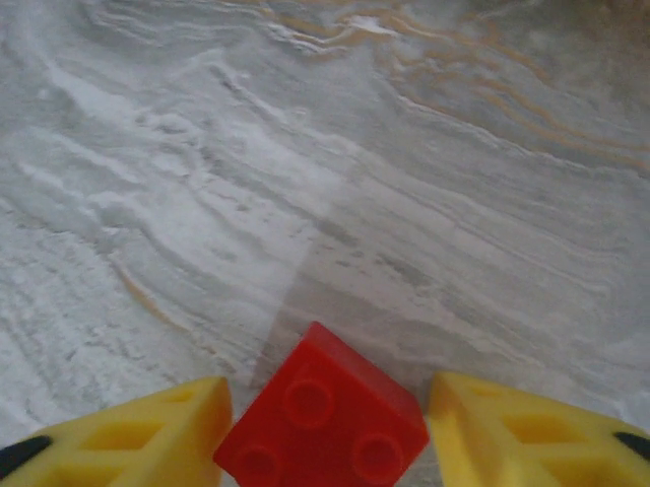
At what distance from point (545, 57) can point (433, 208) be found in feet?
0.142

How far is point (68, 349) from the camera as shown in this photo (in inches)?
4.00

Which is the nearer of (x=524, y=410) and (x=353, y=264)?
(x=524, y=410)

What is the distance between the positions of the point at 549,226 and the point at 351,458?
6.7 cm

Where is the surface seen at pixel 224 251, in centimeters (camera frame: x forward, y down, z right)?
(9.8, 0.2, -2.5)

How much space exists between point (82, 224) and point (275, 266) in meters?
0.051

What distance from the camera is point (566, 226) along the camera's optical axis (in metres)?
0.091

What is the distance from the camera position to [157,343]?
0.100m

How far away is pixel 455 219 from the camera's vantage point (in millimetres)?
93

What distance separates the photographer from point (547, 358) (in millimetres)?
92

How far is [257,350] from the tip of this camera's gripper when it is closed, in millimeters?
21

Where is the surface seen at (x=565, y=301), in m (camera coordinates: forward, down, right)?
(0.091, 0.013, 0.055)

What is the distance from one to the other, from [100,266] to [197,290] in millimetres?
26

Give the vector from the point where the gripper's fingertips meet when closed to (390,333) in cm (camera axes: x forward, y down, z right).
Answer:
(0.1, -1.4, 1.4)

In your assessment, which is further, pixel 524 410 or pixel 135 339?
pixel 135 339

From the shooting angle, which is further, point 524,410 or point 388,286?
point 388,286

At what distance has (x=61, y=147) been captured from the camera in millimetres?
101

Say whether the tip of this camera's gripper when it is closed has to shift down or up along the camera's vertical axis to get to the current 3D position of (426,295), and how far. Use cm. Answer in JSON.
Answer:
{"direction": "up", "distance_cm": 2.3}

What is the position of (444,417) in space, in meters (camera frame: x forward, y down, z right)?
(0.083, 0.037, 0.025)

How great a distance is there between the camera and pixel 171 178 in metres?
0.099

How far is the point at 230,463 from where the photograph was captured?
0.076m

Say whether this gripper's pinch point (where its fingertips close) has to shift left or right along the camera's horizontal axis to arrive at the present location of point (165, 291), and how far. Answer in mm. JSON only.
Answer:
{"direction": "left", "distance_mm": 42}

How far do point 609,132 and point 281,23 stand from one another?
0.081 metres

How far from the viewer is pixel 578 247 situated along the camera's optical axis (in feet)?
0.298

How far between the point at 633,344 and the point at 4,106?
0.542ft
